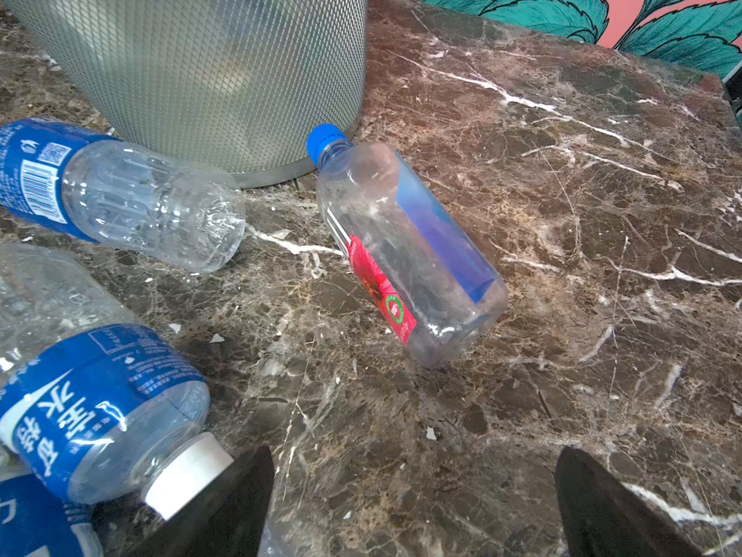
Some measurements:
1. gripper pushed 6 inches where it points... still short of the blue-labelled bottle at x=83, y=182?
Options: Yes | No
No
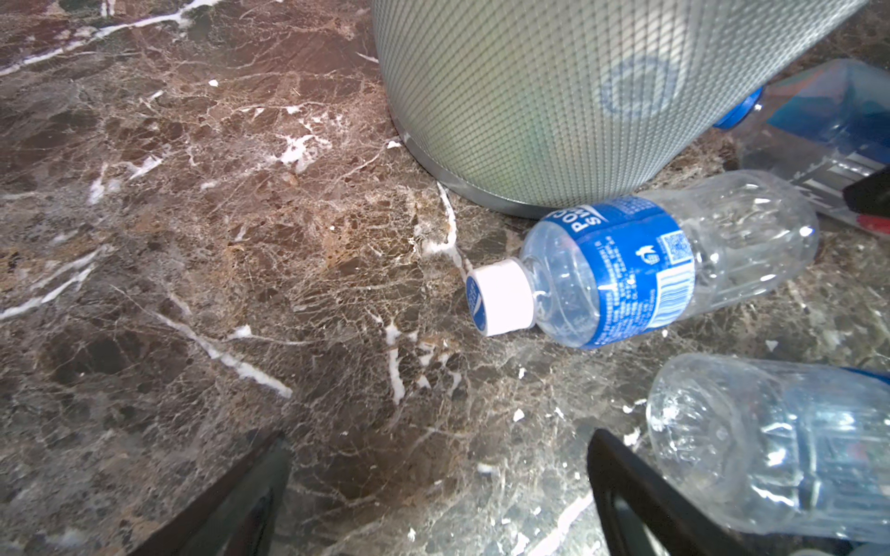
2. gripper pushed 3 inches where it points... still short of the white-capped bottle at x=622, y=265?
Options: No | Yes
No
